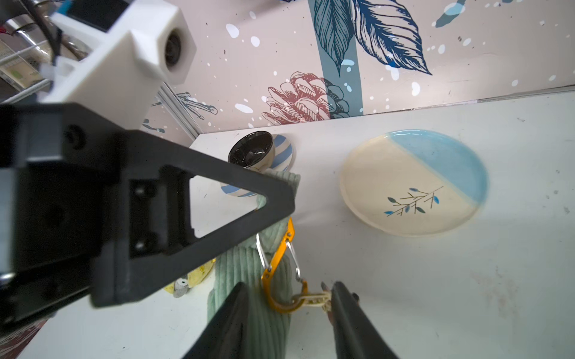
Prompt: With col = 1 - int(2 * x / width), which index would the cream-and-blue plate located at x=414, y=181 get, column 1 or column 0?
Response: column 0

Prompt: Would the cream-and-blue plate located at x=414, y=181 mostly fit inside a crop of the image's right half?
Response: yes

